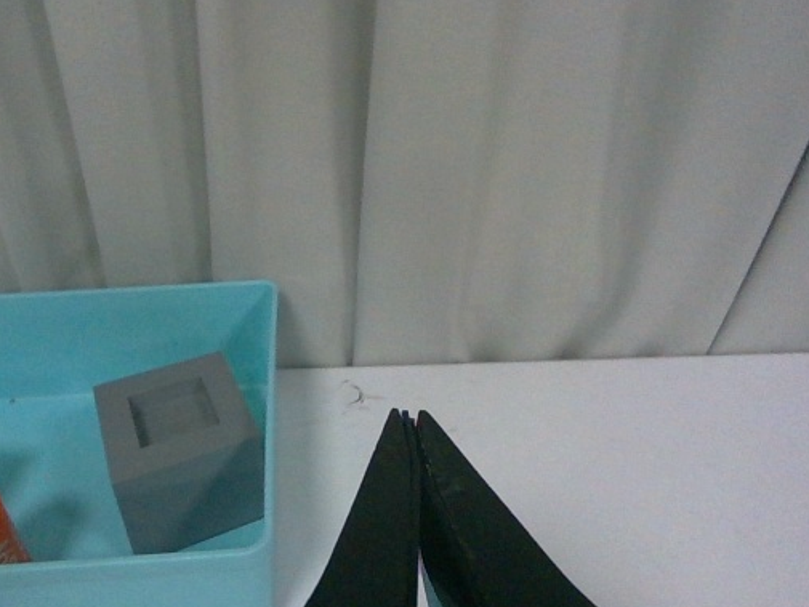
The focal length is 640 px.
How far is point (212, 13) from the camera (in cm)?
37.7
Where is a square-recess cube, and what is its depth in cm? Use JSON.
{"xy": [183, 444], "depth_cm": 38.3}
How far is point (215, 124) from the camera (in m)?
0.418
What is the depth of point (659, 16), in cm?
40.7
